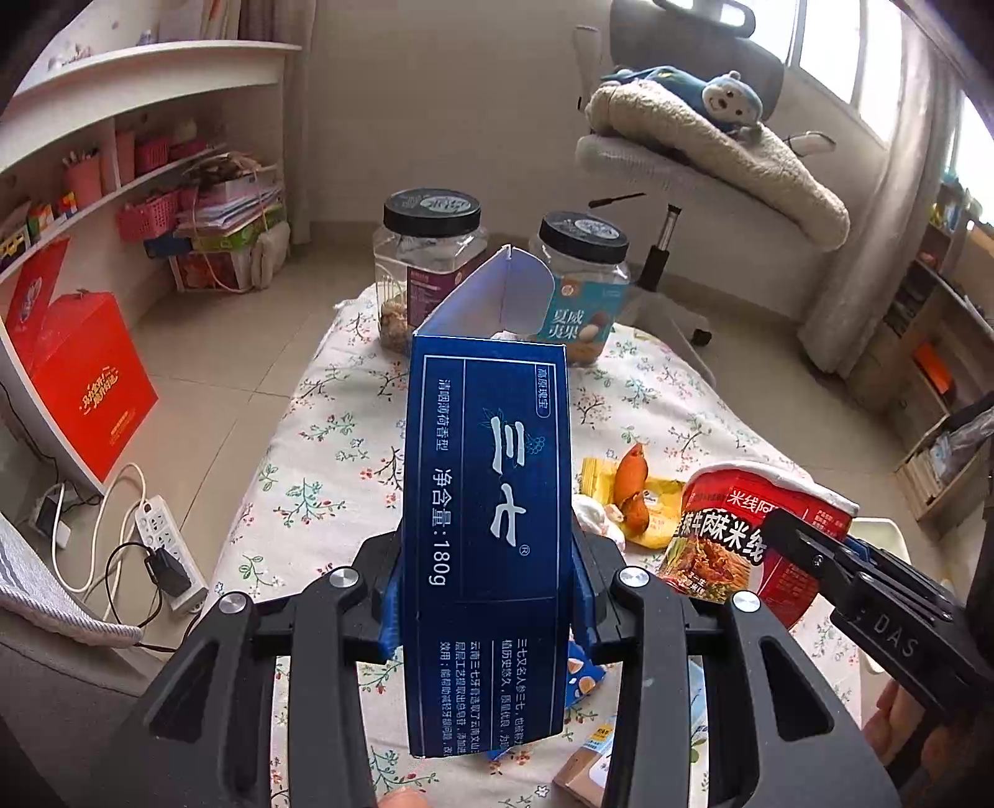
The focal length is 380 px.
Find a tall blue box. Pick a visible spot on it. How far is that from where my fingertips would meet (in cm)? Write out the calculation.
Where the fingertips would meet: at (488, 511), depth ≈ 13.1 cm
Tall blue box: at (491, 498), depth ≈ 8.6 cm
Forward = object depth - fingertip depth = 8.6 - 13.1 = -4.5 cm
Right of the fingertips ≈ 0.1 cm
Down from the fingertips ≈ -1.5 cm
Straight-line distance = √(forward² + right² + down²) = √((-4.5)² + 0.1² + (-1.5)²) = 4.7 cm
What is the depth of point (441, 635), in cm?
8.0
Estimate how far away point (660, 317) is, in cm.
86.4
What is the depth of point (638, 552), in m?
0.28
